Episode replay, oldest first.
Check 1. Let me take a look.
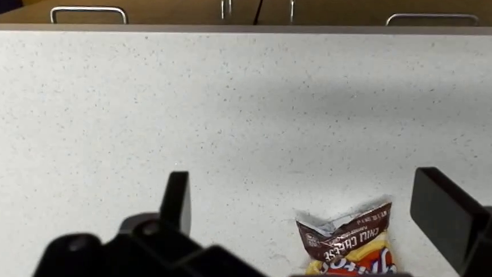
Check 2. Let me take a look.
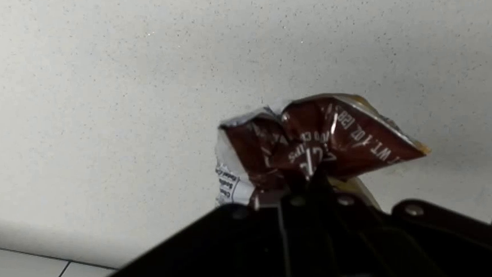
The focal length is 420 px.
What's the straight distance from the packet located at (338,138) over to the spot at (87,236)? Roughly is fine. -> approx 74 cm
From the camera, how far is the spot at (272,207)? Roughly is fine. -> Somewhere near 13 cm.
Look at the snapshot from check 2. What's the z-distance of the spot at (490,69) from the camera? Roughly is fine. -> 55 cm, roughly.
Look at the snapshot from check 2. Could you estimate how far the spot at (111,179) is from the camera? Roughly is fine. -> I'd estimate 71 cm.
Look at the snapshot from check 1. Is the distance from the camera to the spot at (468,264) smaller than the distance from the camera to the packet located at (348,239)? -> yes
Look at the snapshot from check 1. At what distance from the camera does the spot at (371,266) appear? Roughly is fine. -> I'd say 50 cm.
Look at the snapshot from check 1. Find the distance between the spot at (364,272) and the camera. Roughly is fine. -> 51 cm from the camera.
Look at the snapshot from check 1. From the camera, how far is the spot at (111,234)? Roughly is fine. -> Looks like 54 cm.
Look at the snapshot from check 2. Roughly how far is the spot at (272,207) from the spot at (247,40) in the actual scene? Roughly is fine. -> It comes to 47 cm.
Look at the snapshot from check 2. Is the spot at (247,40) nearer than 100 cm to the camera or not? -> yes
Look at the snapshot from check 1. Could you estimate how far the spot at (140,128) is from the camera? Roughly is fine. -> Depth: 47 cm.
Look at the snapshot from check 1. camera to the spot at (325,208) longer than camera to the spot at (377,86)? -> yes
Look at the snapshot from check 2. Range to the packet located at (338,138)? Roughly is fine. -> I'd estimate 15 cm.
